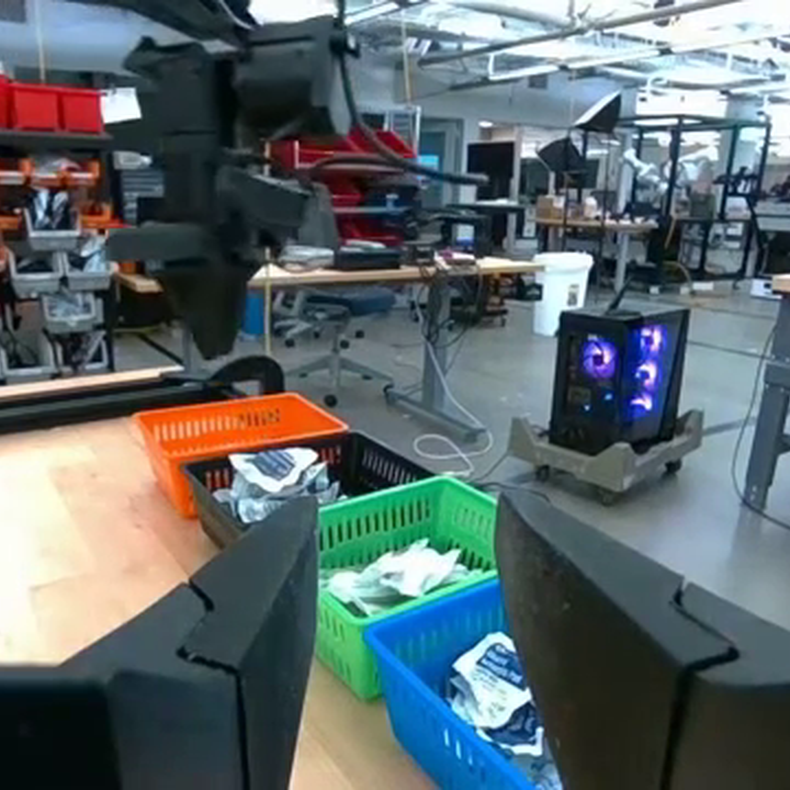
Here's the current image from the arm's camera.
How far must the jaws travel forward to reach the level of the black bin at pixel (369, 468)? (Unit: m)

0.406 metres.

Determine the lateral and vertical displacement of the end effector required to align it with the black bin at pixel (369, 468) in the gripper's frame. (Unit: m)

0.015 metres to the right, 0.191 metres down.

